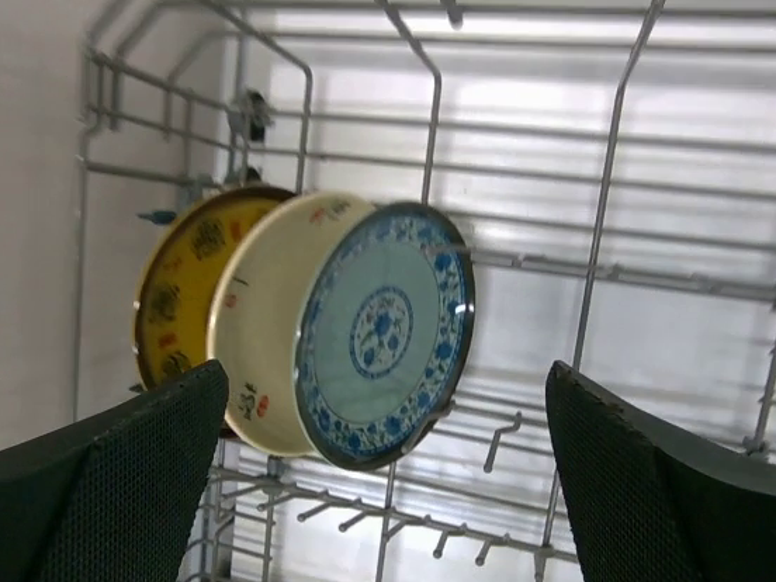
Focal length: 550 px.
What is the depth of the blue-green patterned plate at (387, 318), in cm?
29.6
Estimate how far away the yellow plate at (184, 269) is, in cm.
28.8
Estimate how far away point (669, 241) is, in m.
0.34
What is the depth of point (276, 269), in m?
0.29
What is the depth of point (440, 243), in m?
0.33
